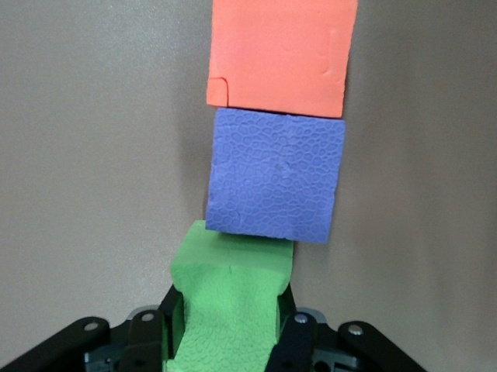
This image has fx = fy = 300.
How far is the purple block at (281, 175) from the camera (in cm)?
13.8
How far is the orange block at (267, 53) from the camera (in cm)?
13.0
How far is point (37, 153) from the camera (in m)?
0.19
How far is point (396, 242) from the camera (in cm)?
20.9
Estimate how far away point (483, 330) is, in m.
0.22
